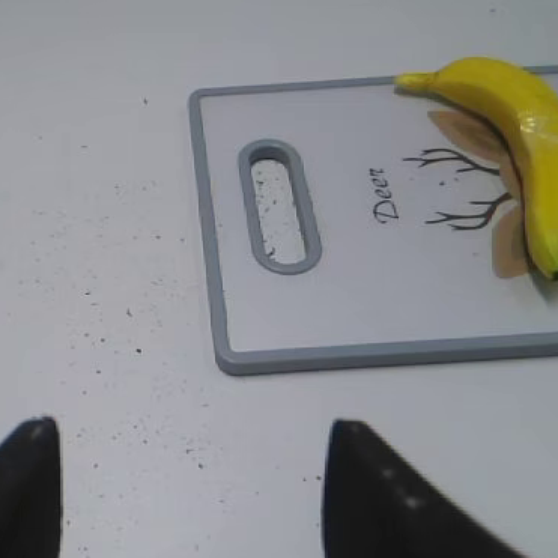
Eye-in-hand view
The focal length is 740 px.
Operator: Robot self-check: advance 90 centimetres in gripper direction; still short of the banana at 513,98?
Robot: no
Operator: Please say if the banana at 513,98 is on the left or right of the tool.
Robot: right
